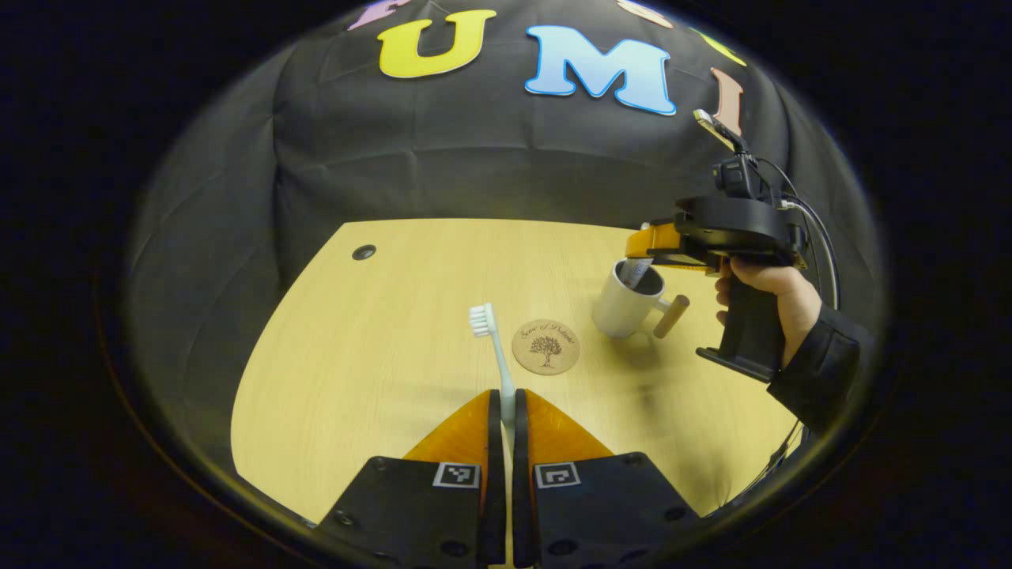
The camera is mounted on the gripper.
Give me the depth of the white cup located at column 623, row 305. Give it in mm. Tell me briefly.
Depth: 321 millimetres.
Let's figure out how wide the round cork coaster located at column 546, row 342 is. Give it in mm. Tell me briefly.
Maybe 97 millimetres.
